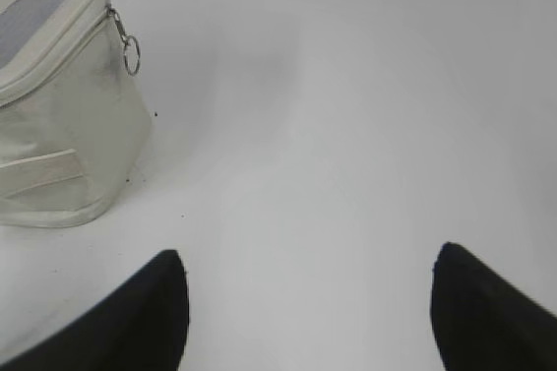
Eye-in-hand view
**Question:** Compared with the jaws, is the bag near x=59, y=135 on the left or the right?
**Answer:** Left

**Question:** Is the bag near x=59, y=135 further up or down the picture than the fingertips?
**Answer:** Up

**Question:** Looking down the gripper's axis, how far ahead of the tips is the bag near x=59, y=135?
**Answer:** 0.195 m

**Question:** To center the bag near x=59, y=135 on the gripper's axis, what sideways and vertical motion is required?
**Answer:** Left 0.155 m and down 0.024 m

